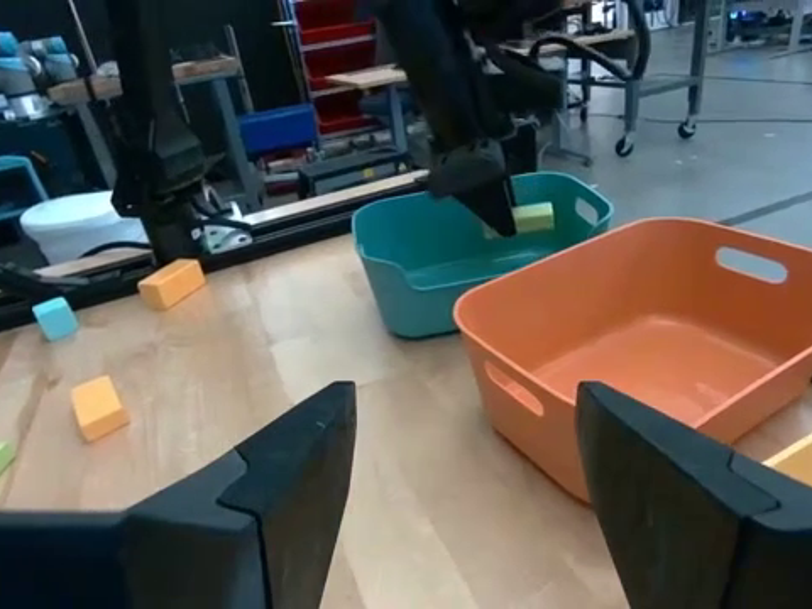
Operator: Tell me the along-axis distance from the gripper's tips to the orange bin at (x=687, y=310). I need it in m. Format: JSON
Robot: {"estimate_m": 0.280}
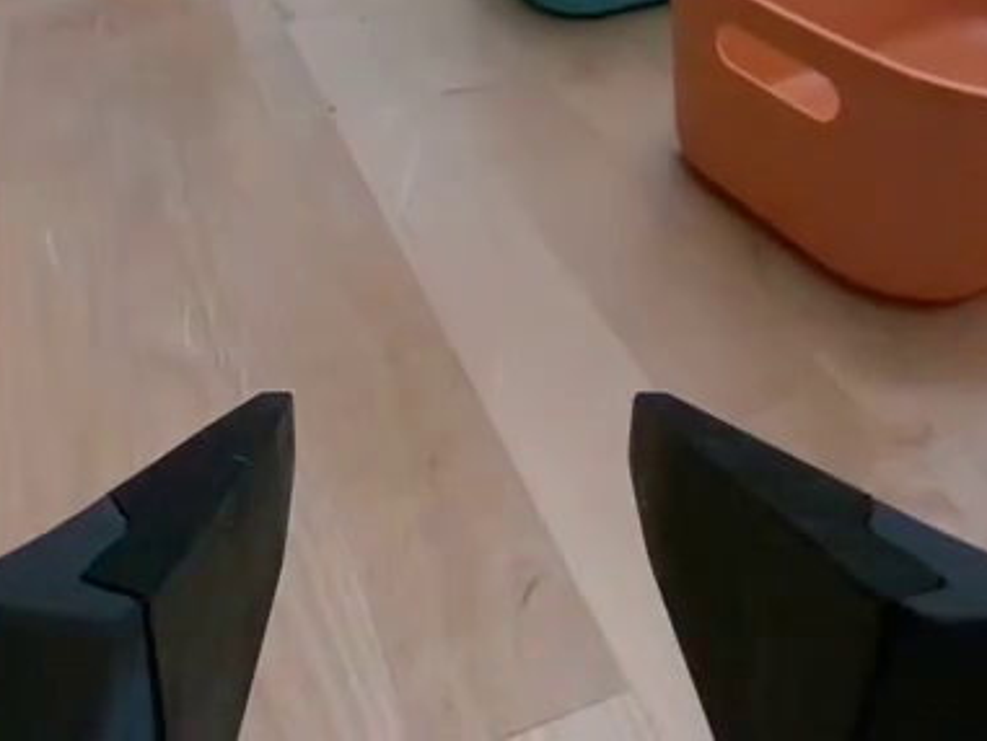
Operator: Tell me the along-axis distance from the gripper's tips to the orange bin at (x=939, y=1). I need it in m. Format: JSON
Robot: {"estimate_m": 0.271}
